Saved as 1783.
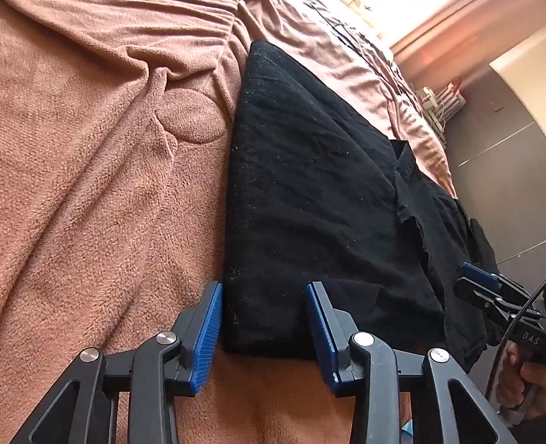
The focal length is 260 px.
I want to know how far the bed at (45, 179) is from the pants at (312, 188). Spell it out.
sixteen centimetres

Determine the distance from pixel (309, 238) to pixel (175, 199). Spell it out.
eight centimetres

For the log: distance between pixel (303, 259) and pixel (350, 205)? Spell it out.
seven centimetres

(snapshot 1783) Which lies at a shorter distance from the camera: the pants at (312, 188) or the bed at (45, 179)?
the bed

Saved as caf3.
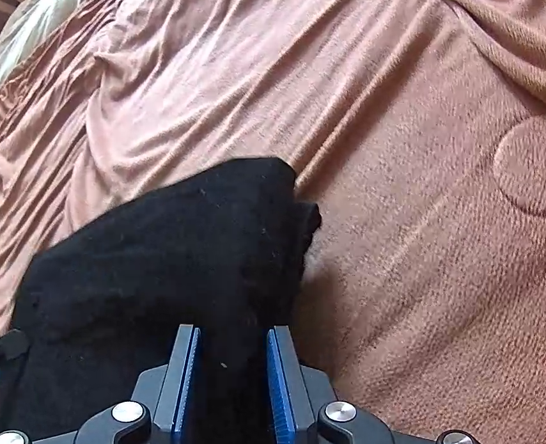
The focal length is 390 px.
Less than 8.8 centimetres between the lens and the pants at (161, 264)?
no

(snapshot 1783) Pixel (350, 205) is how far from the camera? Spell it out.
nineteen centimetres

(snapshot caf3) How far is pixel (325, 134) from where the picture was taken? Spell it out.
nineteen centimetres

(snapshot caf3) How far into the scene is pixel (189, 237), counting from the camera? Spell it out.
sixteen centimetres

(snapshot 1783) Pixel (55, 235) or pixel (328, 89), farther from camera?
pixel (328, 89)

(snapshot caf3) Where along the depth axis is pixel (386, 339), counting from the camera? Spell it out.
fourteen centimetres

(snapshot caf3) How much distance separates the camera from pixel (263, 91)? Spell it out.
twenty-four centimetres

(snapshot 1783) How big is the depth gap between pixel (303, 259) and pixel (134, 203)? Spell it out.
three centimetres

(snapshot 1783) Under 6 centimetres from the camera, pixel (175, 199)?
no

